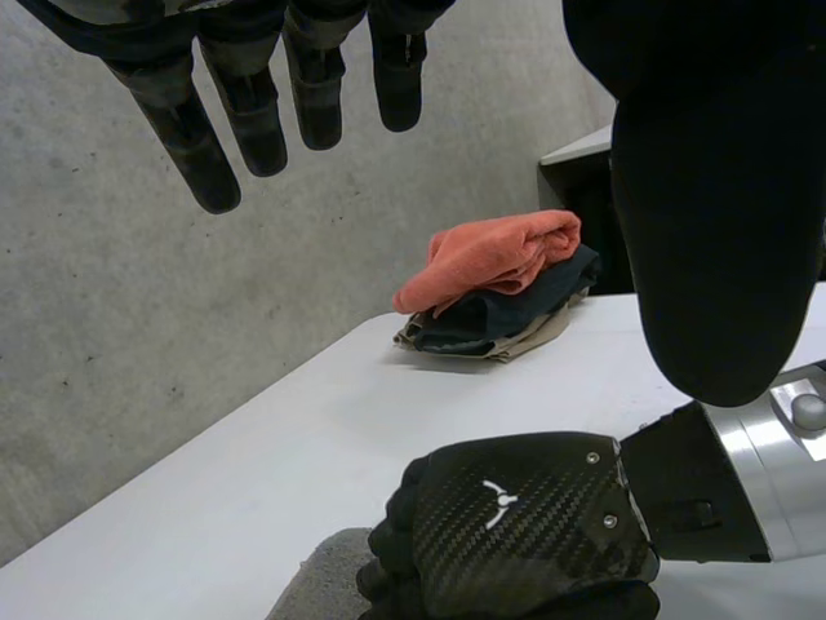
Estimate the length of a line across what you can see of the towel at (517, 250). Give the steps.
True size ≈ 22.9 cm
Endpoints: (408, 281), (579, 234)
Size in pixels = √((579 - 408)² + (281 - 234)²) = 177 px
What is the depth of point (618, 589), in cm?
18.9
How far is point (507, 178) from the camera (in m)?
1.559
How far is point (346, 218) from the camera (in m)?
1.006
